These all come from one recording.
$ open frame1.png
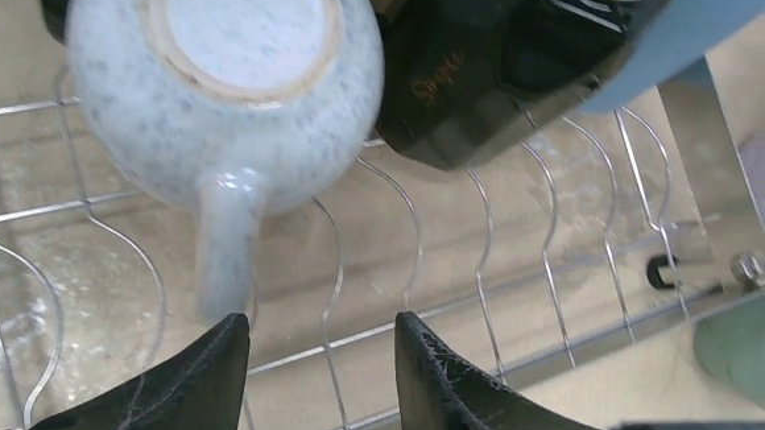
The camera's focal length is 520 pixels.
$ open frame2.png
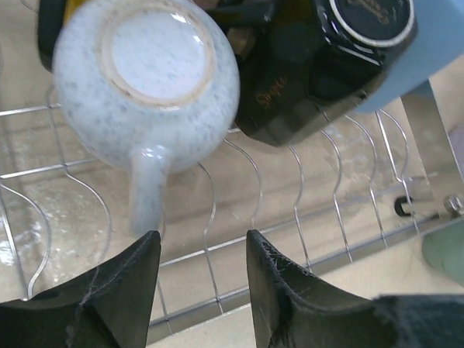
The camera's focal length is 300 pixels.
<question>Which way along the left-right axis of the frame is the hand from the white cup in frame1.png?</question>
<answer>Right</answer>
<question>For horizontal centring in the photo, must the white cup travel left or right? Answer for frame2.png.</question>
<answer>Right</answer>
